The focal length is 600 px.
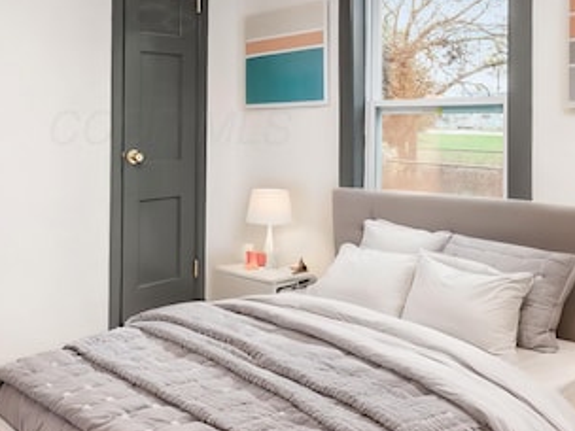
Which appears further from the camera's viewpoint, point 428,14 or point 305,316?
point 428,14

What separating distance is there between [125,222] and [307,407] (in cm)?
217

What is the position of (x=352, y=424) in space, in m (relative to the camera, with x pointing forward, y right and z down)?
(1.59, 0.14, 0.49)

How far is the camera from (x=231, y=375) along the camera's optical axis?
187 cm

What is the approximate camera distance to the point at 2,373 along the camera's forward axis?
1.91 meters

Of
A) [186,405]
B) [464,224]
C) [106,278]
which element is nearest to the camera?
[186,405]

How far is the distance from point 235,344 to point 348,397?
44 cm

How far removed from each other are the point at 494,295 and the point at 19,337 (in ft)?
7.45

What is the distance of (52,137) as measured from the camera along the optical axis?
3119mm

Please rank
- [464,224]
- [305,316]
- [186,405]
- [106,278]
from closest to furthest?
[186,405], [305,316], [464,224], [106,278]

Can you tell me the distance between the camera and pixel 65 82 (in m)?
3.13

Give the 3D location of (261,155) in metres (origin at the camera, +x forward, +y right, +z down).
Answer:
(3.96, -0.18, -0.39)

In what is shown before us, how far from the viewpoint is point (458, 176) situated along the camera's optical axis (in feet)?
10.5

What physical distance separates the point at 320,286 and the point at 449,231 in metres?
0.65

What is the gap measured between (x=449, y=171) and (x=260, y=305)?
137 cm

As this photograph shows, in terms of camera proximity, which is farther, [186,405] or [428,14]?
[428,14]

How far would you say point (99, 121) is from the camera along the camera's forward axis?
332 centimetres

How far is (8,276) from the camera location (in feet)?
9.91

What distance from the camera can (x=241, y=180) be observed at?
4.11 m

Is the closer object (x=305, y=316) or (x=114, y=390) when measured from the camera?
(x=114, y=390)

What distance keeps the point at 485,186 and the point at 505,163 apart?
0.53 ft

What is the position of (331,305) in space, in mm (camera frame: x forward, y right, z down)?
(2421, 148, 324)

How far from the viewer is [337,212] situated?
11.3ft
